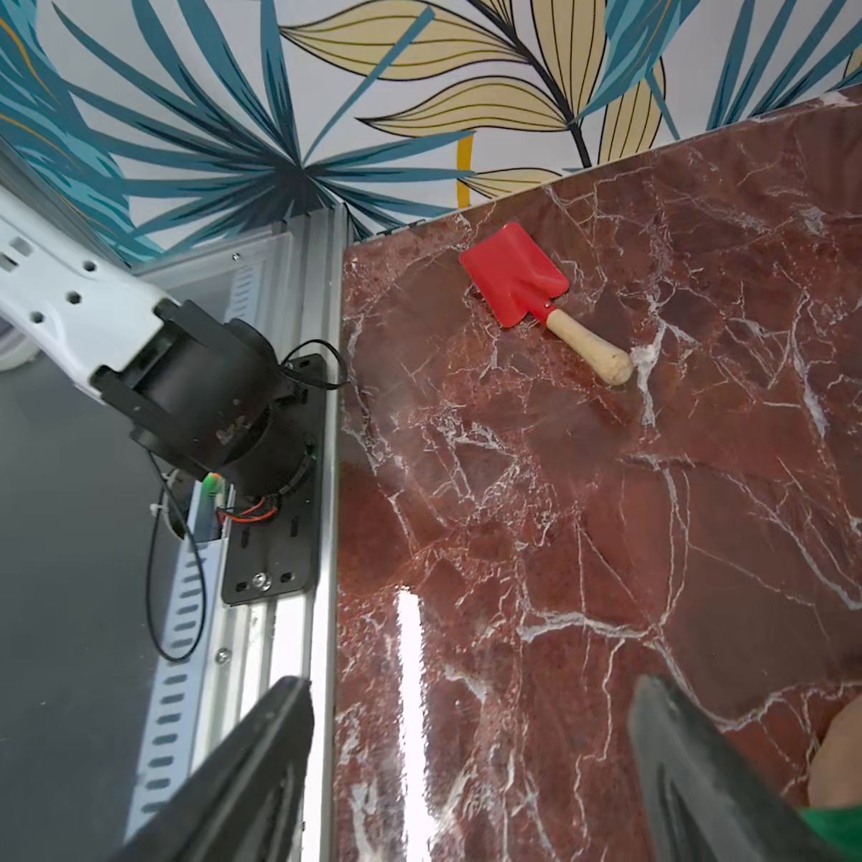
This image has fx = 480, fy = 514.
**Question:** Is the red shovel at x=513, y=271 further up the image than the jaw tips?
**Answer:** Yes.

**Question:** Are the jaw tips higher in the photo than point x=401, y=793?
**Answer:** Yes.

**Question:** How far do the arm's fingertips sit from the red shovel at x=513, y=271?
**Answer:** It measures 0.381 m.

